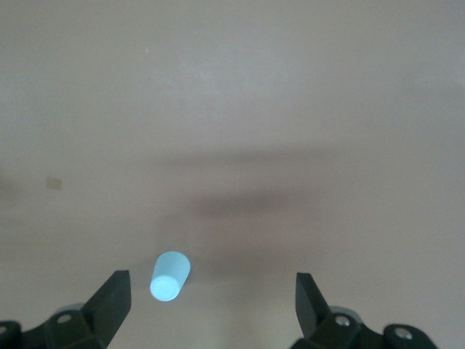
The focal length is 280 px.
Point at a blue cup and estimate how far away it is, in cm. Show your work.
Pixel: (171, 269)
Edges: (157, 299), (180, 252)
Apparent size = sqrt((180 - 157)^2 + (299 - 252)^2) = 52 px
Actual size: about 10.1 cm
Depth = focal length * actual size / apparent size = 280 * 10.1 / 52 = 54.4 cm
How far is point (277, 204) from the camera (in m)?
0.588
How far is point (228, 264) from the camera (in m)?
0.616
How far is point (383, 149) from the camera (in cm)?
56.6
